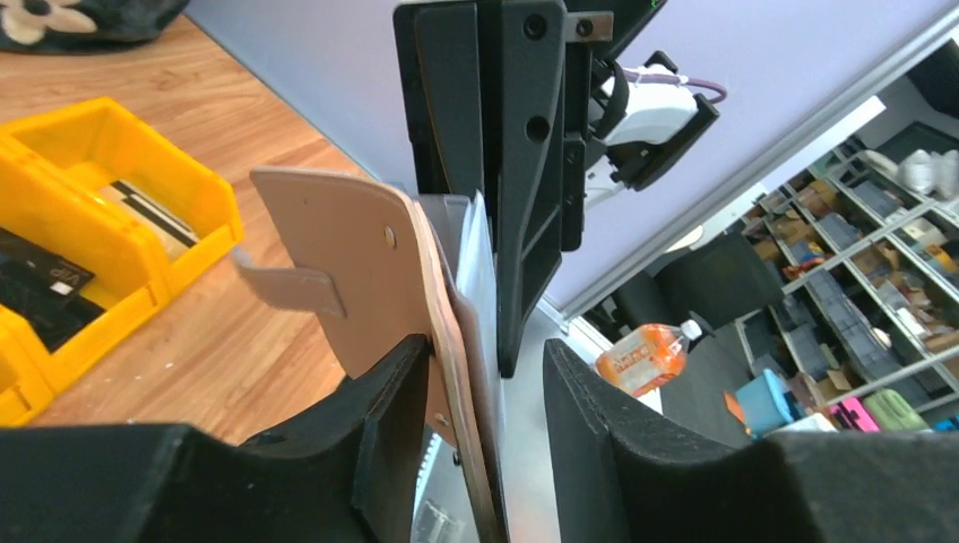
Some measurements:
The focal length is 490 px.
<question>Tell me which way, left or right, the TCP should go for the card holder at (339, 255). Format: JSON</question>
<answer>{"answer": "left"}</answer>
<question>How far are the pincers' tips from the dark card at (40, 277) in cm? Format: JSON</question>
<answer>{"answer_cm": 44.6}</answer>
<question>how far in front of the tool tip is the card holder at (339, 255), along the approach
Give it in cm. Format: JSON</question>
<answer>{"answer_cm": 2.3}</answer>
